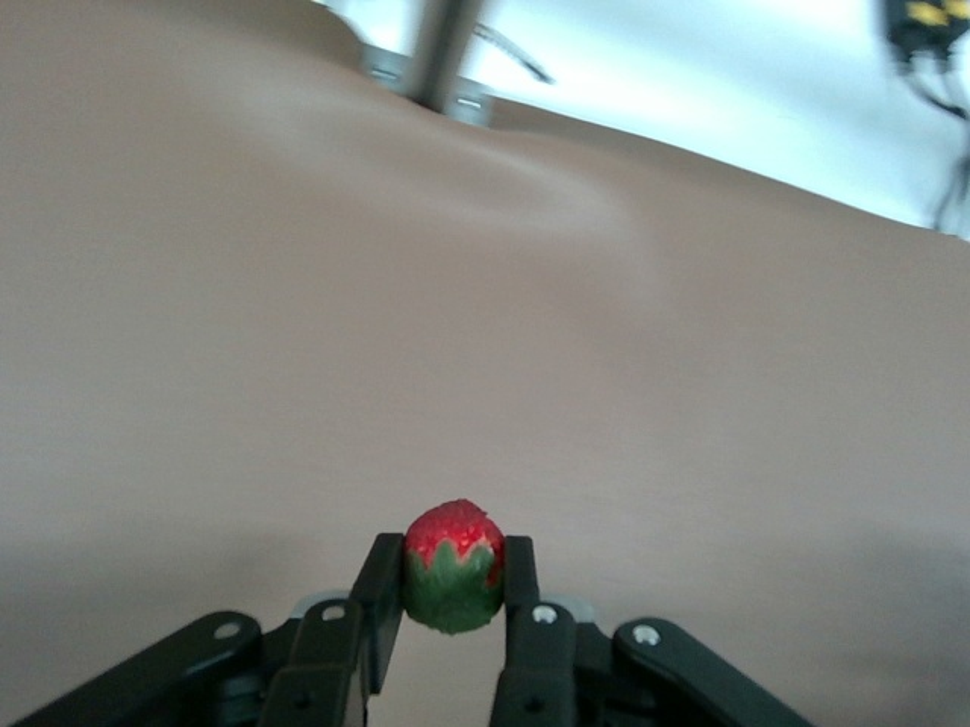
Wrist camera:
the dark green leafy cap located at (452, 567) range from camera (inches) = 5.5
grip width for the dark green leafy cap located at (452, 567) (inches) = 1.0
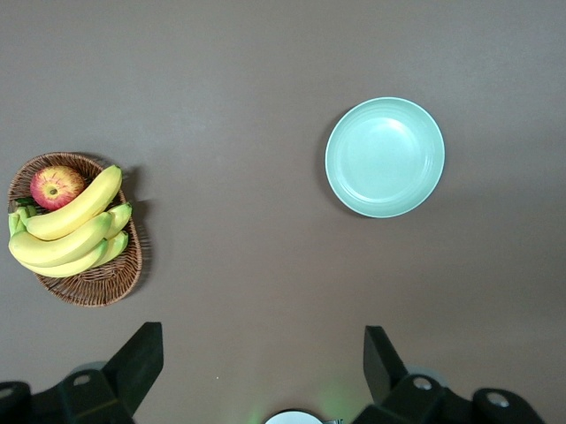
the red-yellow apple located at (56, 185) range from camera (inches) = 21.2
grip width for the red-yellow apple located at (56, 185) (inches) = 3.0
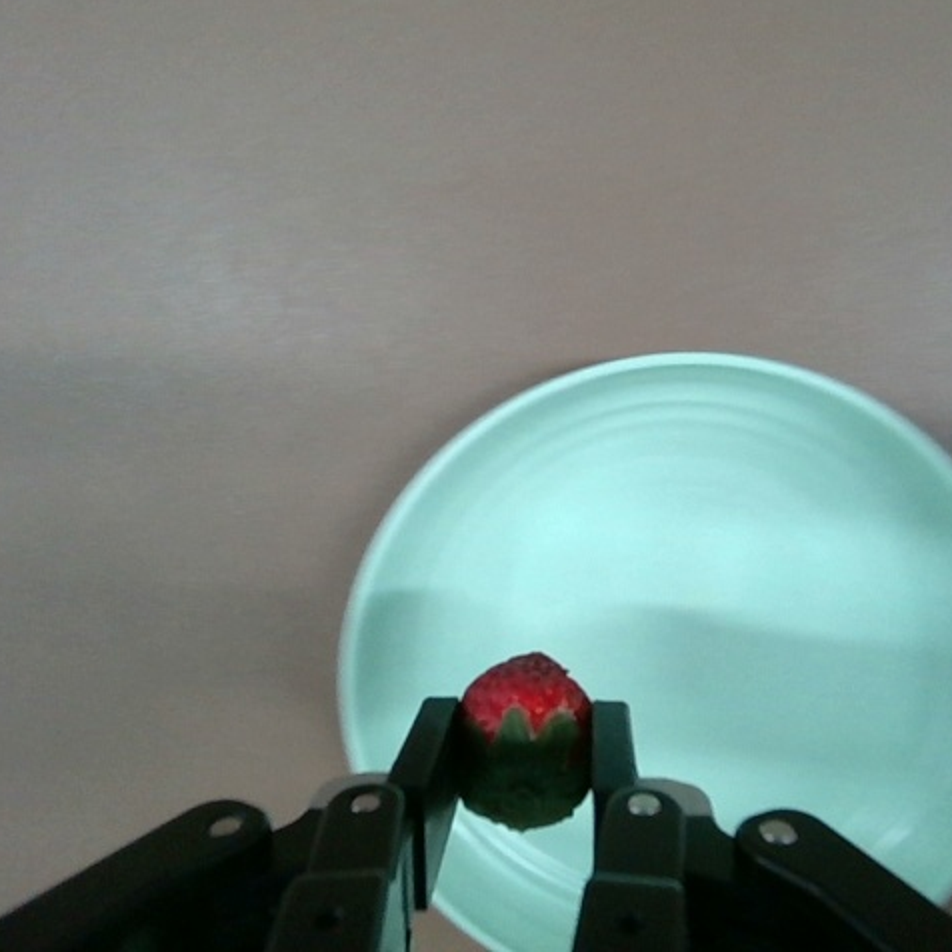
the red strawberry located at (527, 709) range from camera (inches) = 5.6
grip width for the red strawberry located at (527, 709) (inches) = 1.0
